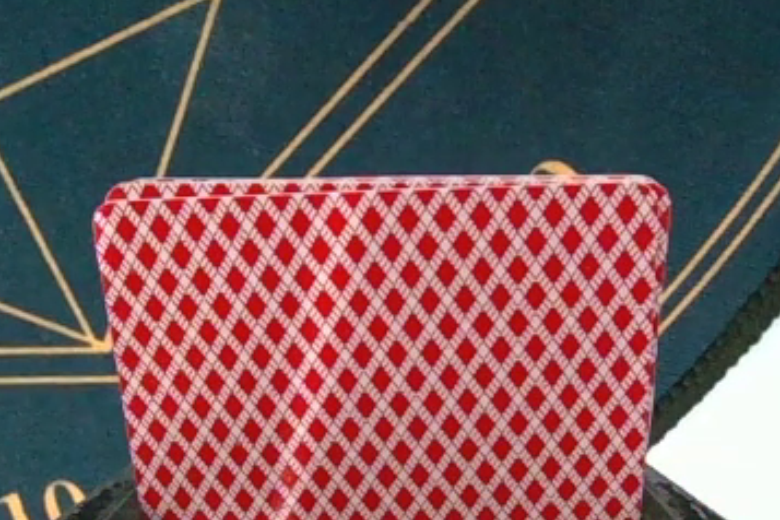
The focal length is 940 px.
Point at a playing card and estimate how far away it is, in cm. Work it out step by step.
Location: (385, 337)
Opposite edges: (140, 497), (638, 490)
Apparent size = √((638 − 140)² + (497 − 490)²) = 498 px
Real size ≈ 6.1 cm
Distance = focal length × real size / apparent size = 940 × 6.1 / 498 = 11.5 cm
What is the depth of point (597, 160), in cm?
20.6
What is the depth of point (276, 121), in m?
0.206
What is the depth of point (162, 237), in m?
0.104
